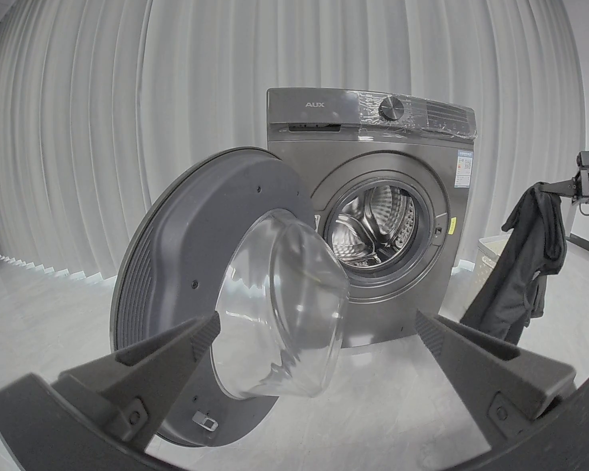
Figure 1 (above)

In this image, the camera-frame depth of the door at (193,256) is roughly 17 cm.
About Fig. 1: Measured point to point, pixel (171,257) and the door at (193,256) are 2 cm apart.
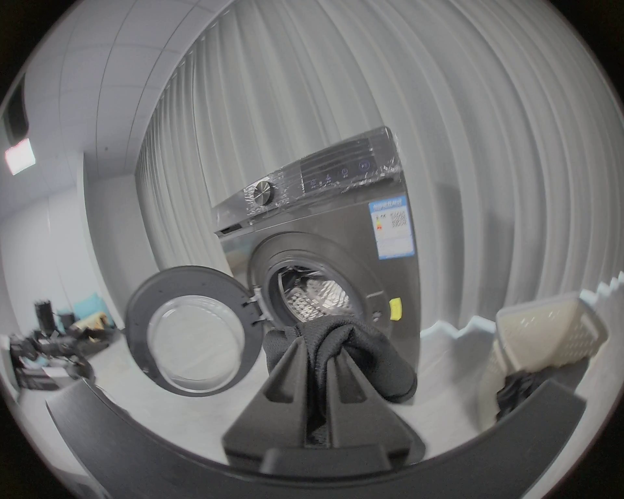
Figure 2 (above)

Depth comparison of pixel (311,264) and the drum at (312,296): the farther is the drum at (312,296).
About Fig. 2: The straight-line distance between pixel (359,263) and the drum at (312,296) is 48 cm.
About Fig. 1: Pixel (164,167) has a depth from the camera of 84 cm.
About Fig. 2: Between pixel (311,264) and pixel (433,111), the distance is 73 cm.
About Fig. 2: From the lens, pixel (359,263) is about 35 cm away.
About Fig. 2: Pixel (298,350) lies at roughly 7 cm from the camera.
